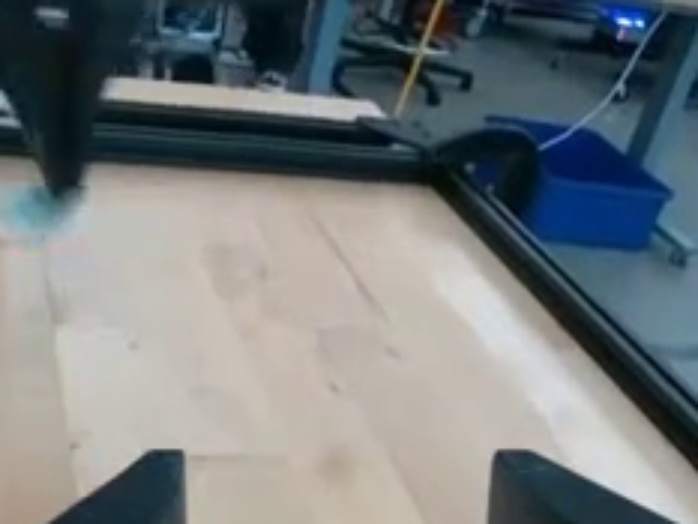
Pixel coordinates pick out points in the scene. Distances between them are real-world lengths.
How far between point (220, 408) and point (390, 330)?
131 millimetres

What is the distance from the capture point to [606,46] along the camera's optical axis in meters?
4.69

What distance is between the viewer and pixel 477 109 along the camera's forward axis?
3548 millimetres

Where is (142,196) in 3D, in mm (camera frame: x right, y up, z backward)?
(-132, 42, -606)

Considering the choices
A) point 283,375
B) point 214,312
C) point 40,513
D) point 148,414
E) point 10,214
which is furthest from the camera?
point 10,214

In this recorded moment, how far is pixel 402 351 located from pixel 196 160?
0.23 m

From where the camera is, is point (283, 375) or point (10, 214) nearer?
point (283, 375)

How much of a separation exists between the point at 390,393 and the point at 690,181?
11.029 feet

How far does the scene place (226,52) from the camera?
7.203ft

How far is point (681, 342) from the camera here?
246.3cm

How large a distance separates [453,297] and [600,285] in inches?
84.20

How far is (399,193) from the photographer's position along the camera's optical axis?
70.9 centimetres

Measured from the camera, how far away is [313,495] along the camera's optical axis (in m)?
0.40

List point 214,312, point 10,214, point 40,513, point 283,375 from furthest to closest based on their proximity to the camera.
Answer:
point 10,214 → point 214,312 → point 283,375 → point 40,513

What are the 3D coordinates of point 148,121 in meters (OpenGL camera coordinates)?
(-0.143, 0.099, -0.679)

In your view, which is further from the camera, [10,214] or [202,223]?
[202,223]

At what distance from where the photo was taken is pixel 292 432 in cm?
43.0

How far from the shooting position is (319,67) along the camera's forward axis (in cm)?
260.4

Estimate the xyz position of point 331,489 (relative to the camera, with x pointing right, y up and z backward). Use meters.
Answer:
(-0.008, -0.096, -0.402)

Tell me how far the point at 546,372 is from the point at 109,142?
12.47 inches

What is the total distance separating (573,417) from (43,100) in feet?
0.99

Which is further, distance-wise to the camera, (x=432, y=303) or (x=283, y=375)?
(x=432, y=303)

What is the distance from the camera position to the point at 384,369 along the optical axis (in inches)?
19.53
